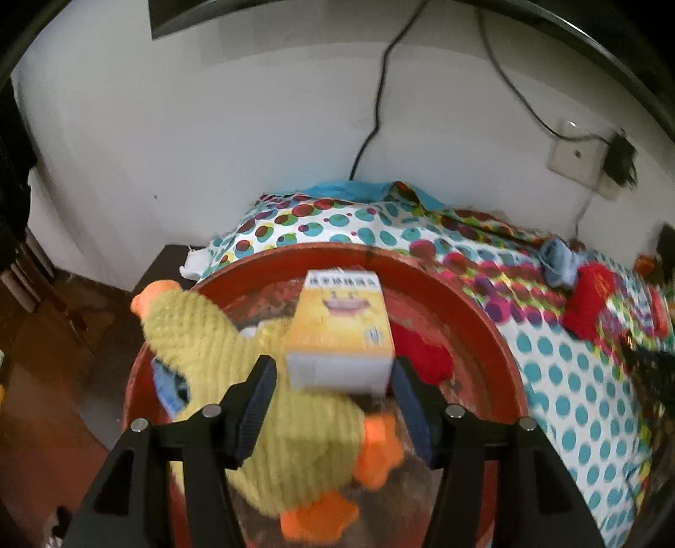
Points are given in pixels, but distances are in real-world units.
d(the spot at pixel (x=214, y=128), the spot at pixel (x=151, y=355)):
35.5 cm
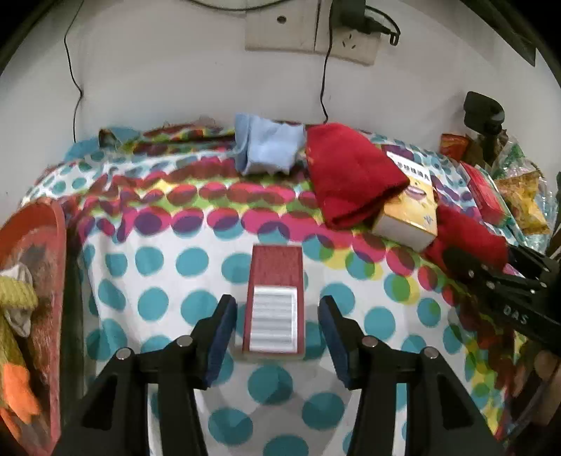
d(the spot at pixel (x=119, y=134), the spot at pixel (x=158, y=356)):
32.0 cm
